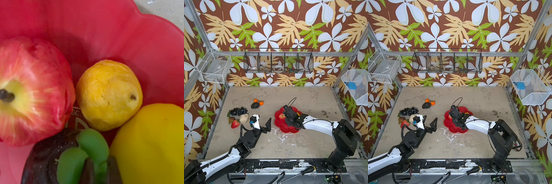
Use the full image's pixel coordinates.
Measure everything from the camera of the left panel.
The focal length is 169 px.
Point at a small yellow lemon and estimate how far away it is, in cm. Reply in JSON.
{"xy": [108, 94], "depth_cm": 12.2}
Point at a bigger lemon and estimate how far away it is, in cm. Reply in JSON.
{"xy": [158, 157], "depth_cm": 11.4}
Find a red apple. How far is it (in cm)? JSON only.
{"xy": [12, 92], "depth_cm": 8.9}
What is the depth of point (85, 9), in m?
0.14
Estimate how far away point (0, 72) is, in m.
0.09
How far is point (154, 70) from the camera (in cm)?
16.4
